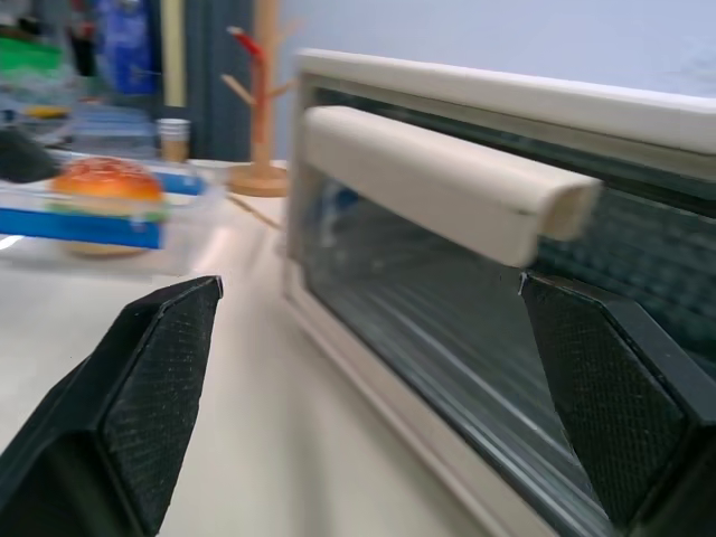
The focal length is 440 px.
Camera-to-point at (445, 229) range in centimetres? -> ~15.3 cm
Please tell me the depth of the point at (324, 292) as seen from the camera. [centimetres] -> ~31.4 cm
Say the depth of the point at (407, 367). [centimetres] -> ~24.1 cm
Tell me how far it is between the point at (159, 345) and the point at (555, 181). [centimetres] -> ~11.0 cm
